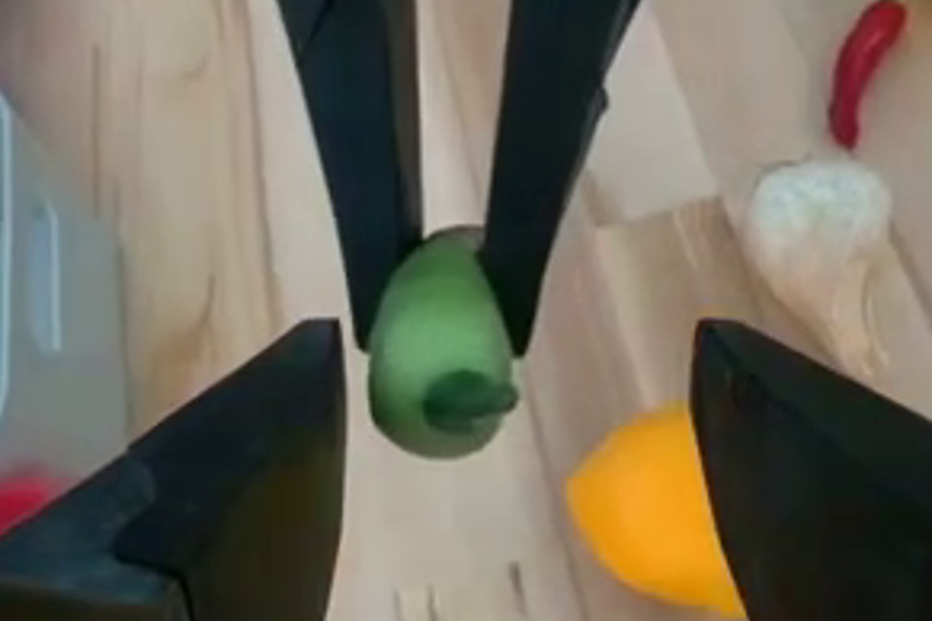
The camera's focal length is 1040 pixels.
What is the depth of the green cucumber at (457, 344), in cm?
10.6
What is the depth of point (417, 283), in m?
0.112
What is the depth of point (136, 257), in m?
0.392
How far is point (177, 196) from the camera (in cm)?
40.1
